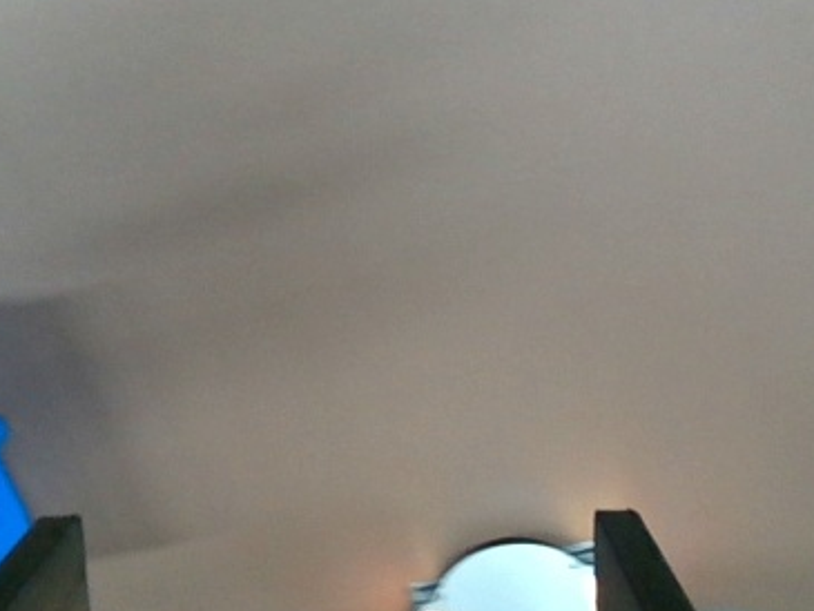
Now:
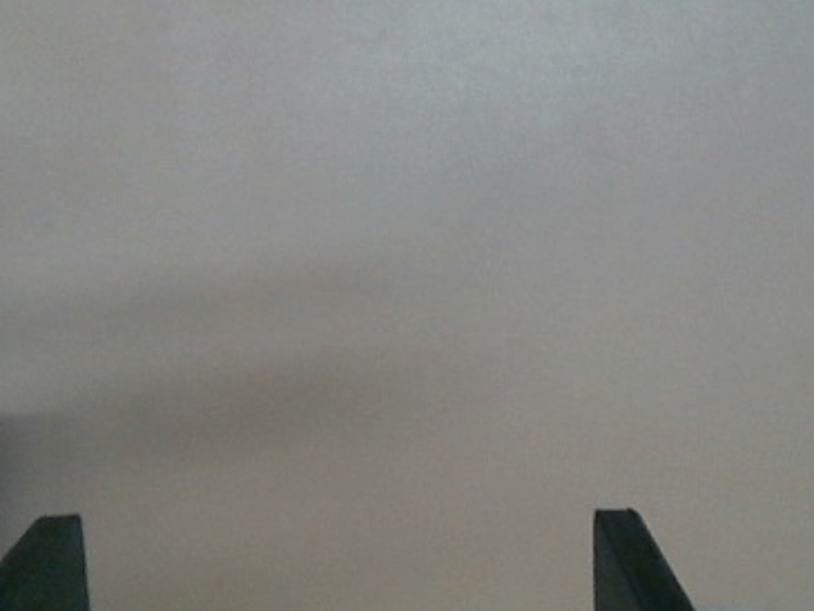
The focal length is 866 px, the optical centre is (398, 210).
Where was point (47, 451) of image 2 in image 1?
[119, 317]
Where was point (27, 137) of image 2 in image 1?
out of view
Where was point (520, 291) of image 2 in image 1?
[584, 71]
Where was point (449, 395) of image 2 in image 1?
[520, 195]
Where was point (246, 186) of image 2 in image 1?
[255, 10]
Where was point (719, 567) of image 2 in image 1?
out of view
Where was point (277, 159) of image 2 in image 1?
out of view
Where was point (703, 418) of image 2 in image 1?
[798, 172]
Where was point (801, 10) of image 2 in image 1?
out of view
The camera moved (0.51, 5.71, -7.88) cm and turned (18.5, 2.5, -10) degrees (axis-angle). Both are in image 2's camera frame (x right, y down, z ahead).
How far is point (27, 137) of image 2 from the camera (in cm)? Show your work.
In image 1: out of view, so can't triangulate
Depth ≈ 66.9 cm
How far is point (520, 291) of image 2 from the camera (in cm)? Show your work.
In image 1: (584, 71)
Lens distortion: small
Corrected for the turn = (584, 71) rotated by (-18.5, -2.5, 10) degrees = (542, 383)
Shift in y = 383 − 291 = 92 px
Pixels from centre = 383 − 210 = 173 px
Depth = (focal length × move down − pixels from centre × move ahead) / shift = (866 × 5.71 − 173 × (-7.88)) / 92 = (4944.86 − (-1363.24)) / 92 = 6308.1 / 92 = 68.6 cm
